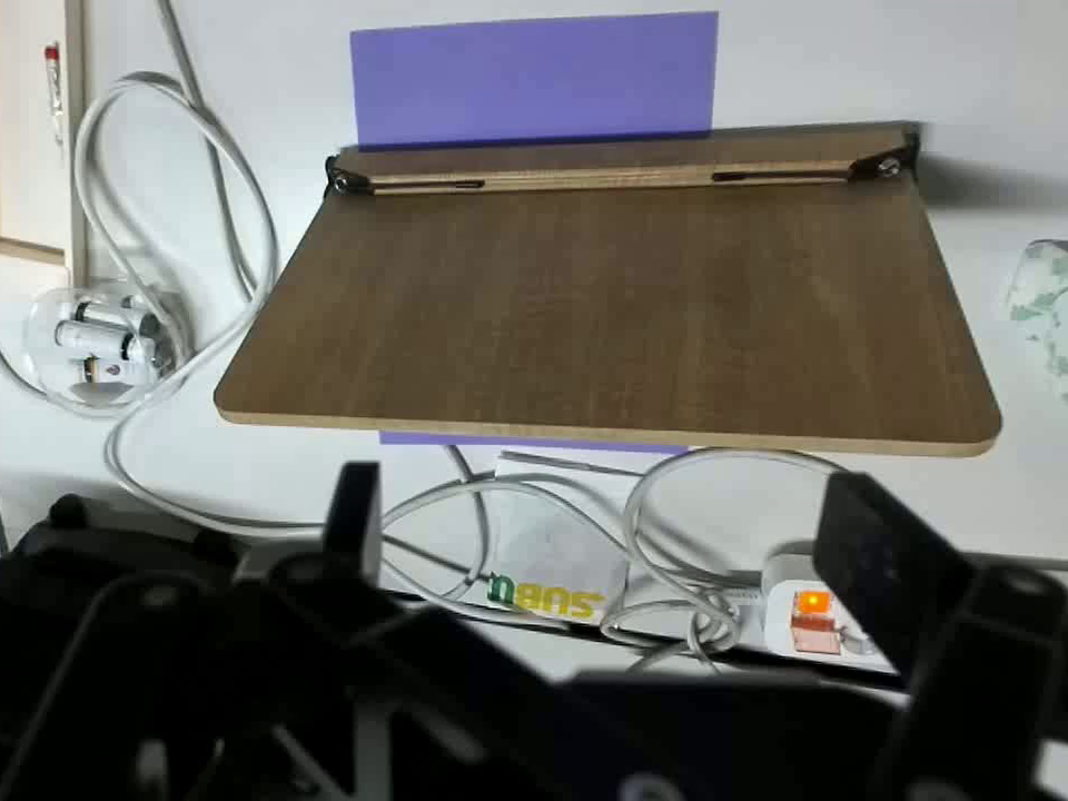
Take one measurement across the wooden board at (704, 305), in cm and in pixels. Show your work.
Physical size ≈ 39.4 cm
Edge pixels: (276, 289), (962, 316)
Apparent size = √((962 − 276)² + (316 − 289)²) = 687 px
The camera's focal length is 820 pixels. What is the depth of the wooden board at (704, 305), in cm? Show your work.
Distance = focal length × physical size / apparent size = 820 × 39.4 / 687 = 47.0 cm
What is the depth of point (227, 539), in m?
0.807
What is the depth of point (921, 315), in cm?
42.5
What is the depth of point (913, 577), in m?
0.129
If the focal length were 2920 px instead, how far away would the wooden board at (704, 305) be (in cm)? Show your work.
Distance = focal length × physical size / apparent size = 2920 × 39.4 / 687 = 167.5 cm
